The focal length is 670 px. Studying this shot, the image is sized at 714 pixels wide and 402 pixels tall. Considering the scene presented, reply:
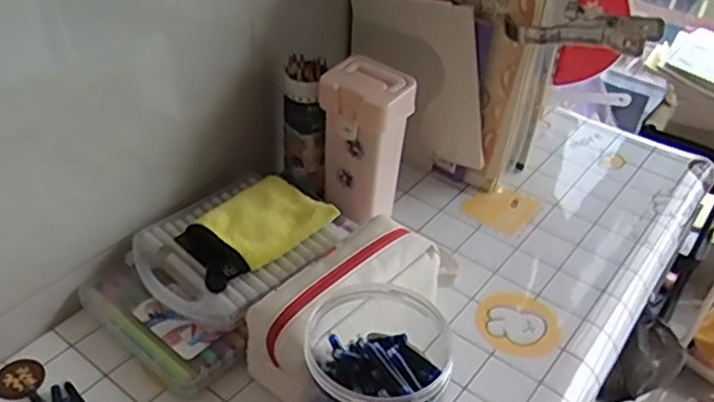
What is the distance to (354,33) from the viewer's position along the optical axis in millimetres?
798

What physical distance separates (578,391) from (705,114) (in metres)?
0.922

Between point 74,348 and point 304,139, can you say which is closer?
point 74,348

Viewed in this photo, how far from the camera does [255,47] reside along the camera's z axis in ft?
2.238

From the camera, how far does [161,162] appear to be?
641 mm

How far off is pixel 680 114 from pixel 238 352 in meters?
1.107

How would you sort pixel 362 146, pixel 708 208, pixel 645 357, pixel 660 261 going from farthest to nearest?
pixel 708 208 → pixel 645 357 → pixel 660 261 → pixel 362 146

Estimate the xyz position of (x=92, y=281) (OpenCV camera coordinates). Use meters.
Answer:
(-0.249, 0.076, 0.622)

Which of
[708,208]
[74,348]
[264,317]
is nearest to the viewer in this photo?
[264,317]

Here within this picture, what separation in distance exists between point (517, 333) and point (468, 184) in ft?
0.781

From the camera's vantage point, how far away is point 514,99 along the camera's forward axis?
2.489 feet

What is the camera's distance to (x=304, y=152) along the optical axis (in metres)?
0.739

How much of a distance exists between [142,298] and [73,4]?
0.263 metres

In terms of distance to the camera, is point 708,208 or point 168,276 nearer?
point 168,276

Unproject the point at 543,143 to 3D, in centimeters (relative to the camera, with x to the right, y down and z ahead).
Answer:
(25.1, -7.7, 91.5)

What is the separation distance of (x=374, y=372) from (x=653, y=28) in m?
0.438

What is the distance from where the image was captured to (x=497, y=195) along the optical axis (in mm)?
807

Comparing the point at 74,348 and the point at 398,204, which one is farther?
the point at 398,204

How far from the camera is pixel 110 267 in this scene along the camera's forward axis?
0.631 meters

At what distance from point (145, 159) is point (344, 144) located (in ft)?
0.647

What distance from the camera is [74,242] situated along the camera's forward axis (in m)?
0.607

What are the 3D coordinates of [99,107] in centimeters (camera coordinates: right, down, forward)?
(-22.1, -8.1, 57.0)

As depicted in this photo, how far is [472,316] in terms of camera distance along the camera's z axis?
26.02 inches
